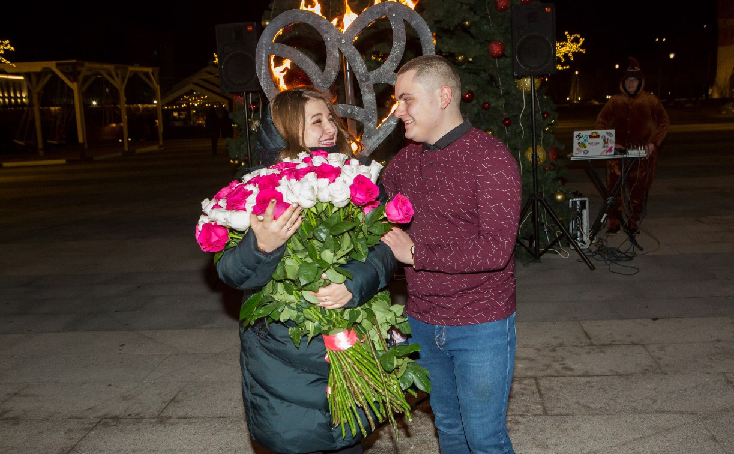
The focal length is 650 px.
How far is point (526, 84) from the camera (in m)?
6.902
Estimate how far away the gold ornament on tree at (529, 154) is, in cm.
683.2
